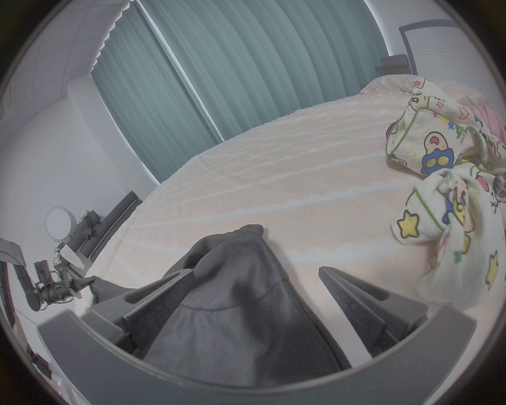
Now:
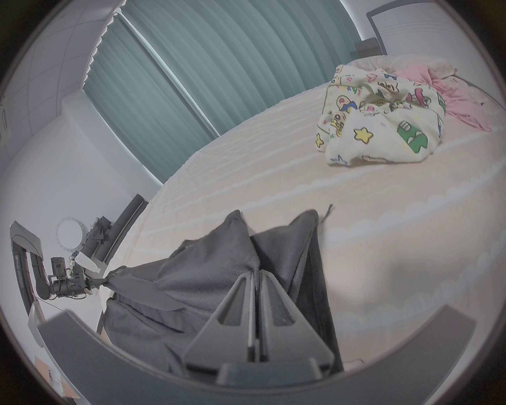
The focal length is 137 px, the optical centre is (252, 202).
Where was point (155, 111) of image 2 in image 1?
[159, 107]
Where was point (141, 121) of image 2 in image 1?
[144, 115]
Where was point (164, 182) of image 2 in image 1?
[160, 182]
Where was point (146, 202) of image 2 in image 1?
[139, 201]
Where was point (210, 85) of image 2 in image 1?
[220, 84]
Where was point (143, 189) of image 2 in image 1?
[139, 186]
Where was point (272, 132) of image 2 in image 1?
[292, 155]
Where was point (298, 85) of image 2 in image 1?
[317, 96]
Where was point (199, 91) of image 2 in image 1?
[207, 90]
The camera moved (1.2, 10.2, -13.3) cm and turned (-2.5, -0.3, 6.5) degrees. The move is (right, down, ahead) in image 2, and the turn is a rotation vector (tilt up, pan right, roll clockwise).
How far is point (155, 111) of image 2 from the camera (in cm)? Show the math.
Match in image 1: (159, 107)
Lens distortion: too large to triangulate
Depth ≈ 131.2 cm
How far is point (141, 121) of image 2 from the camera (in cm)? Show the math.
Match in image 1: (144, 115)
Lens distortion: too large to triangulate
Depth ≈ 139.5 cm
